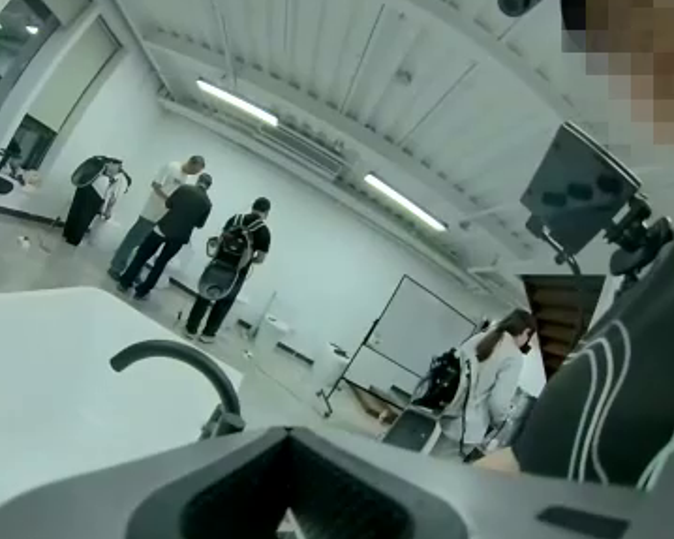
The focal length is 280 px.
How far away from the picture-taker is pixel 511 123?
6.212 ft

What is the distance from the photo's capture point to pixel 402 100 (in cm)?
229.1

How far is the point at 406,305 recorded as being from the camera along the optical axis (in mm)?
3013

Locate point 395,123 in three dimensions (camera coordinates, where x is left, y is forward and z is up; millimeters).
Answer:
(-589, 2618, 1414)

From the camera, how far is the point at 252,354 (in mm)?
3101

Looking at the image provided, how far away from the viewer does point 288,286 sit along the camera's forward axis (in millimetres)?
4170

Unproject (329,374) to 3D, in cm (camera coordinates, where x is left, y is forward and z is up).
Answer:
(7.8, 368.4, -142.6)

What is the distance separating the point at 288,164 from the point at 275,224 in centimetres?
90.7

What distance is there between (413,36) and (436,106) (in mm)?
637

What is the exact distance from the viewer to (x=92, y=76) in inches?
89.56

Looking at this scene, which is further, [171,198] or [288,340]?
[288,340]

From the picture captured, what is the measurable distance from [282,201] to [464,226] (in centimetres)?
254.5

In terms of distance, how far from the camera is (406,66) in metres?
1.92

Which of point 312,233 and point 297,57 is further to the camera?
point 312,233

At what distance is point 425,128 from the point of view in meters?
2.48

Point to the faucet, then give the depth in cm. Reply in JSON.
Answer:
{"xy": [211, 372], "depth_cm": 30.9}

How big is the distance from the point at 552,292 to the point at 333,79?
3445 millimetres

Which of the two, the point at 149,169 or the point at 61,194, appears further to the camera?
the point at 149,169
